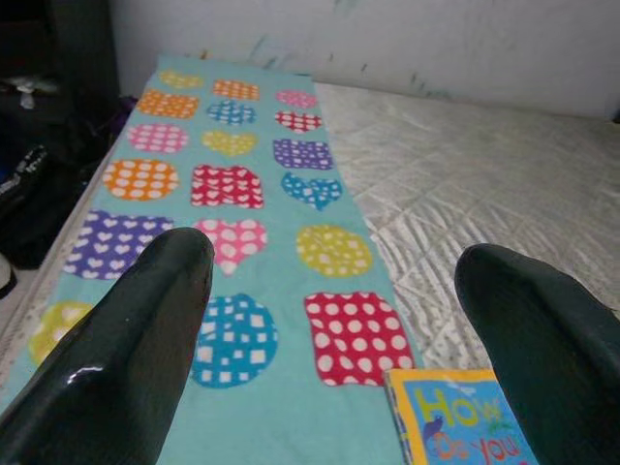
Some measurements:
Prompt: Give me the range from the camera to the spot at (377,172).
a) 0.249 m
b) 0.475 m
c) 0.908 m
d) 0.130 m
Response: c

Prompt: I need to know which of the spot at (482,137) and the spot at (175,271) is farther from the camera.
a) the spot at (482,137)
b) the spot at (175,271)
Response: a

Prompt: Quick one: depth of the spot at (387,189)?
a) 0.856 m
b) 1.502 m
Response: a

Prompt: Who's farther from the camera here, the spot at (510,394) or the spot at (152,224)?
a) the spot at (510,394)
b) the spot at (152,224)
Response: b

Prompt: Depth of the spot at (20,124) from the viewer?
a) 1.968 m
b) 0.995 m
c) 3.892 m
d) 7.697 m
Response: b

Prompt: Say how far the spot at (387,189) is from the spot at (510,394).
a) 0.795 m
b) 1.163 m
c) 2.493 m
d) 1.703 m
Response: a

